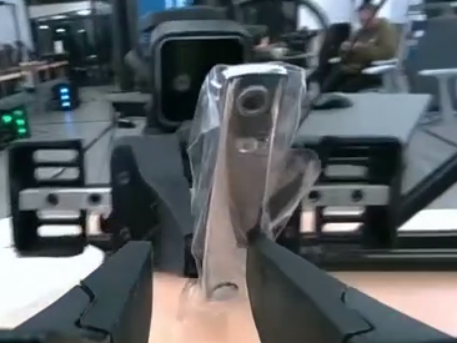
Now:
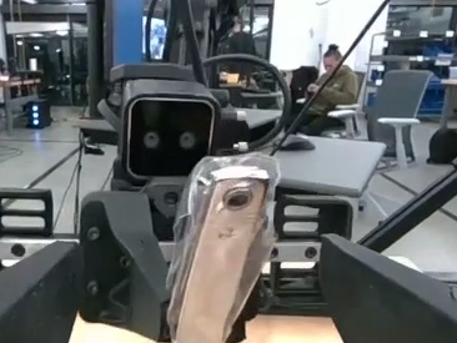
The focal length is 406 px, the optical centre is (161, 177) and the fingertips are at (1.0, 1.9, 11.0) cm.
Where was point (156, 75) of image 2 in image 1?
[184, 17]
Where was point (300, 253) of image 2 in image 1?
[345, 197]
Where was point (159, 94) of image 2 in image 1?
[187, 32]
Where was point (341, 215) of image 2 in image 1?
[391, 154]
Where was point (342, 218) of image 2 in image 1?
[393, 157]
